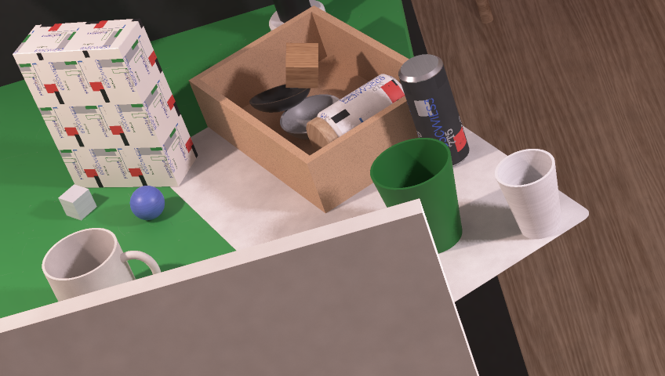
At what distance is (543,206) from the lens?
186.9cm

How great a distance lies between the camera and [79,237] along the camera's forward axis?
6.603 ft

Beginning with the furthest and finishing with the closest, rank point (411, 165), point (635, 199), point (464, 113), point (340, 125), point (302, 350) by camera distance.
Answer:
point (464, 113)
point (635, 199)
point (340, 125)
point (411, 165)
point (302, 350)

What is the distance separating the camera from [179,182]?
2193 millimetres

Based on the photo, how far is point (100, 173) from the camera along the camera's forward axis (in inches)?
87.63

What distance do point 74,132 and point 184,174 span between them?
148 millimetres

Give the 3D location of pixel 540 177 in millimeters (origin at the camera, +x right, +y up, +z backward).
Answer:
(228, 12, -1907)

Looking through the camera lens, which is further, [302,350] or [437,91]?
[437,91]

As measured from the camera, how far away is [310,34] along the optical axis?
90.70 inches

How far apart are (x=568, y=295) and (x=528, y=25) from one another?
3.183 ft

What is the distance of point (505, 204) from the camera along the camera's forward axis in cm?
196.6

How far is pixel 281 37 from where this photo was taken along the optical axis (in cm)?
228.1

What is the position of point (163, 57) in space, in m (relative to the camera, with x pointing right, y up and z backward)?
(-0.239, 0.185, -2.467)

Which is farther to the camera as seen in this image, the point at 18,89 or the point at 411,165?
the point at 18,89

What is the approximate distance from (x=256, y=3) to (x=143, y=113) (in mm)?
422

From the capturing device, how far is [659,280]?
3.191m

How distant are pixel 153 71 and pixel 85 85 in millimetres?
84
